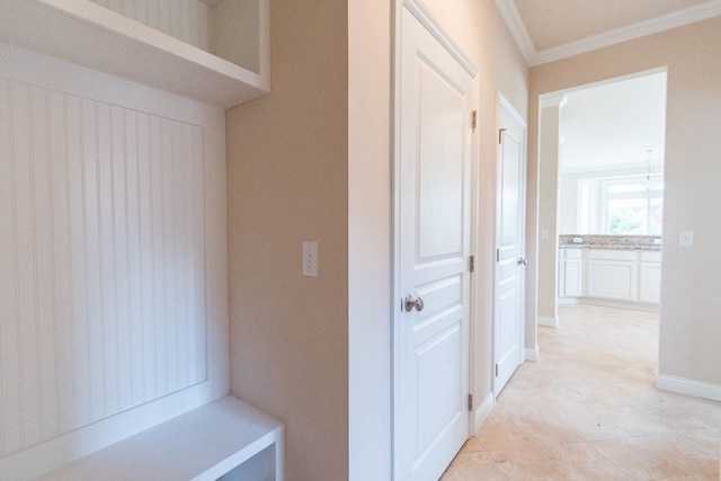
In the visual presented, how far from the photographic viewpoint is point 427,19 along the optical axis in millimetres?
1360

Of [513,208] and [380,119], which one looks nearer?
[380,119]

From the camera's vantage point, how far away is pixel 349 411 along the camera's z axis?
105cm

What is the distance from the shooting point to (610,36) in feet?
8.72

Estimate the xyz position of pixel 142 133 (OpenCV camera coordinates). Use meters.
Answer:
(-0.79, -0.39, 1.22)

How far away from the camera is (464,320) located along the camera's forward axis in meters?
1.80

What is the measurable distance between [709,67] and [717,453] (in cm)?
250

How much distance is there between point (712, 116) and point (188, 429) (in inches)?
144

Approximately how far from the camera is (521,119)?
9.17 feet

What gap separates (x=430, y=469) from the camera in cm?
152

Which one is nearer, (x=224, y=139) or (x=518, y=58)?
(x=224, y=139)

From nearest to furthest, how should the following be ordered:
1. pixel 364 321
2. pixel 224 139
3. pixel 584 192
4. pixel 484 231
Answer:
pixel 364 321
pixel 224 139
pixel 484 231
pixel 584 192

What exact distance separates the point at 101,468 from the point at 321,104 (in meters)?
1.33

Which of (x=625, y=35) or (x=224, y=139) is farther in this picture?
(x=625, y=35)

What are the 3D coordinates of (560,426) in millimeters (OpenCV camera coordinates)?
(1224, 1137, 2045)

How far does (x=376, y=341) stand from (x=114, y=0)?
4.79 feet

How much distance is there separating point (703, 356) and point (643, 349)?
104 cm

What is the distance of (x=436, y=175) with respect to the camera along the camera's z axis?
1479 millimetres

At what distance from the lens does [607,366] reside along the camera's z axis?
2.94m

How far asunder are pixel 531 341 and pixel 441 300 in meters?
2.06

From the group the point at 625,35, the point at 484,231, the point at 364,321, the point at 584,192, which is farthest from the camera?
the point at 584,192

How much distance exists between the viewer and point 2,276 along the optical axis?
0.95 m

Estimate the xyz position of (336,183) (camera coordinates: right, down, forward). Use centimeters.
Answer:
(-8, -18, 105)
